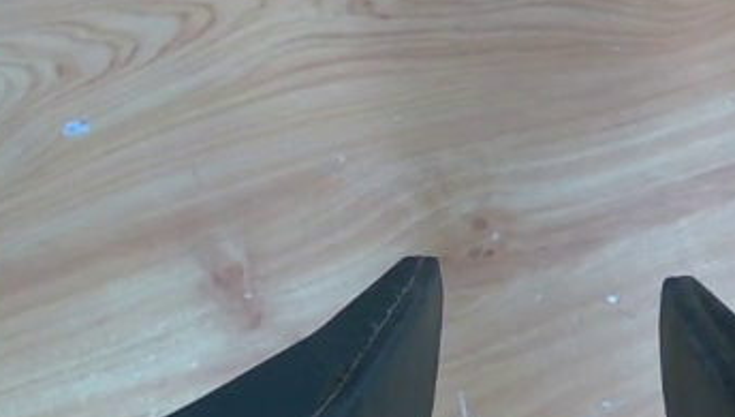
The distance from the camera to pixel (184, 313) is 350 mm.
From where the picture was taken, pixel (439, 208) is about 347 mm away.
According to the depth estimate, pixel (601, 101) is 345 mm from the camera.
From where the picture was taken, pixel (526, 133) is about 346 mm away.
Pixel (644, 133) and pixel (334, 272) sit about 128 mm from each other.
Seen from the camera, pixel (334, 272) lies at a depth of 349 mm.
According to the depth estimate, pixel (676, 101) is 344 mm from the camera.
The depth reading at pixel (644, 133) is 345 mm.
